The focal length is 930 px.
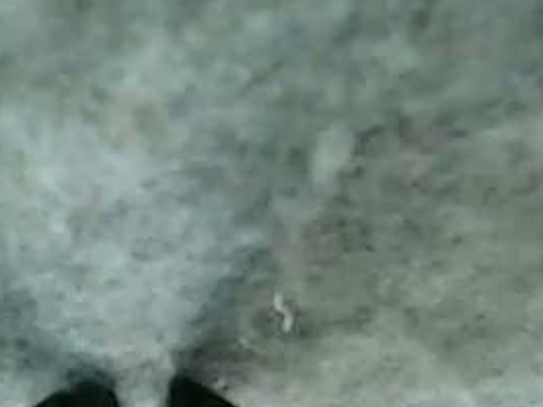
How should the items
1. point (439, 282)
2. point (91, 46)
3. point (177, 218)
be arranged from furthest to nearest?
point (439, 282), point (177, 218), point (91, 46)

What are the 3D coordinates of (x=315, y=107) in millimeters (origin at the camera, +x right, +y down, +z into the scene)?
(4, -10, 95)

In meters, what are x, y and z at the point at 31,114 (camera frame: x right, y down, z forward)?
(-0.023, -0.009, 0.089)

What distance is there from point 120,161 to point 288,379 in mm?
59

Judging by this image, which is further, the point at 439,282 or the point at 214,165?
the point at 439,282

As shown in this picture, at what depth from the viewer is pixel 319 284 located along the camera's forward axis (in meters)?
0.122

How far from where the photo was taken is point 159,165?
9.8 centimetres

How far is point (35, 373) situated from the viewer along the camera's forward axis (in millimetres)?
127

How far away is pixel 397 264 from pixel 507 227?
0.046ft

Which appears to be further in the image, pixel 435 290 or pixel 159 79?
pixel 435 290

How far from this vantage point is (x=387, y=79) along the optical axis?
0.307ft

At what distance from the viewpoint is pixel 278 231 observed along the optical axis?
11.1cm

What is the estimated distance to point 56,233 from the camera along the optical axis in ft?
0.341

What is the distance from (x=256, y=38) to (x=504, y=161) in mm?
36

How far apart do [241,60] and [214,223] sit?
25mm

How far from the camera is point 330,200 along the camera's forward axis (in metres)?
0.108

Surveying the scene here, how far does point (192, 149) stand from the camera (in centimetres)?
9.7

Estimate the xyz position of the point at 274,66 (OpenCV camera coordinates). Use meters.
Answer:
(0.000, -0.013, 0.090)

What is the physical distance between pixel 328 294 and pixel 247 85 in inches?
1.65

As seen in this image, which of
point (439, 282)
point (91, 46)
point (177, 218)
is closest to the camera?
point (91, 46)

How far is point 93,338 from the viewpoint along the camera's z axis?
12.4 cm
